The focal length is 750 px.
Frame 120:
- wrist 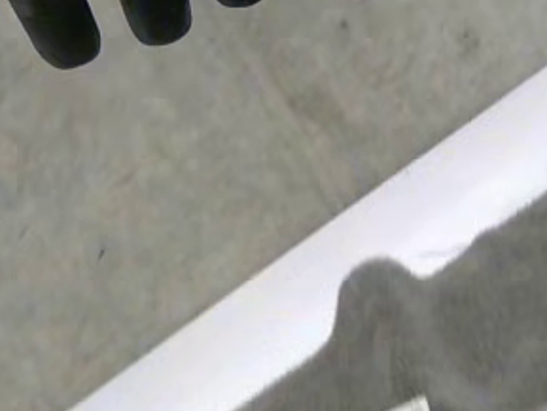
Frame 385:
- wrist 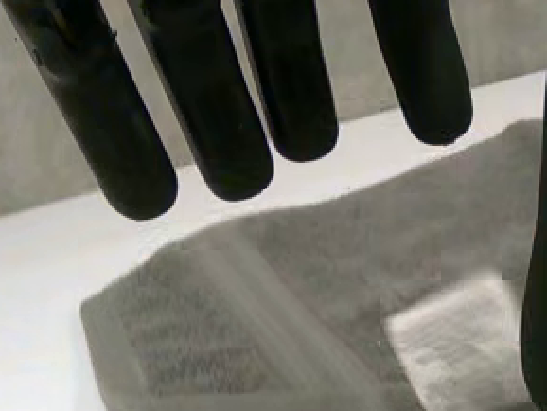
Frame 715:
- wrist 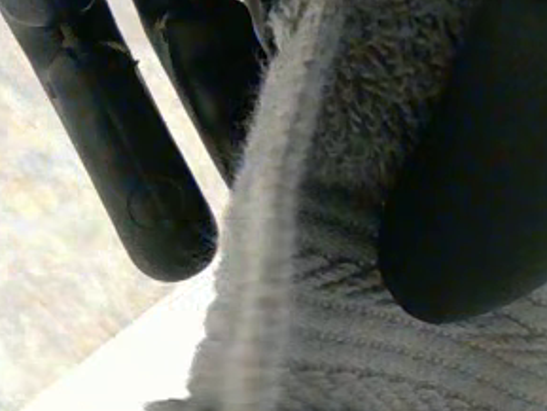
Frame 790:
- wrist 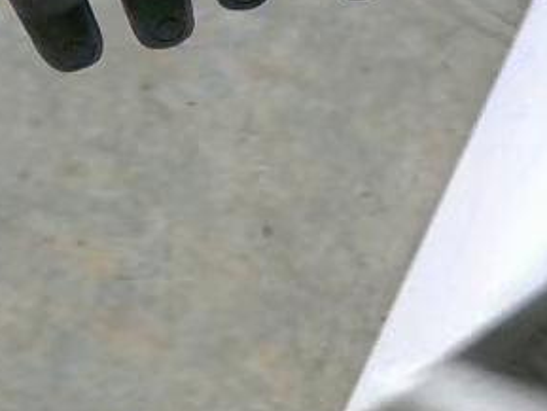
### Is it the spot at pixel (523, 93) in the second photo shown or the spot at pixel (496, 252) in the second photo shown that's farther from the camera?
the spot at pixel (523, 93) in the second photo shown

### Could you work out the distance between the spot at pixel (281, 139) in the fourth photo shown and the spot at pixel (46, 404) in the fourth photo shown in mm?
about 228 mm

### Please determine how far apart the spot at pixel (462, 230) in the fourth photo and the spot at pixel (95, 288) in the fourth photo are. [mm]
about 237 mm

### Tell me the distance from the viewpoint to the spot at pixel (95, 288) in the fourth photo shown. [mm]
about 495 mm

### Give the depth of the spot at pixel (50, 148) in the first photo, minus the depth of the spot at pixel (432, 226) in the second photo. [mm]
254 mm

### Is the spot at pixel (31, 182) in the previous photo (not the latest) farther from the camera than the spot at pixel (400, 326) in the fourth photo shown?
yes

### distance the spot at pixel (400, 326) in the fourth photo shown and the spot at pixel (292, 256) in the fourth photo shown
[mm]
about 89 mm

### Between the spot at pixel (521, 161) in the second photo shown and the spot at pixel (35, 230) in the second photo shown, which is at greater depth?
the spot at pixel (35, 230) in the second photo shown

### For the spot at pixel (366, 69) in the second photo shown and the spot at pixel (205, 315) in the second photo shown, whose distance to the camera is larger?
the spot at pixel (366, 69) in the second photo shown

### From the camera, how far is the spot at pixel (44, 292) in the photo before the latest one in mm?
about 714 mm

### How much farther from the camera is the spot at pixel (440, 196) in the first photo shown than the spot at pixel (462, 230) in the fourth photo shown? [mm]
194 mm

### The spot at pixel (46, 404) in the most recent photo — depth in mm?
about 487 mm

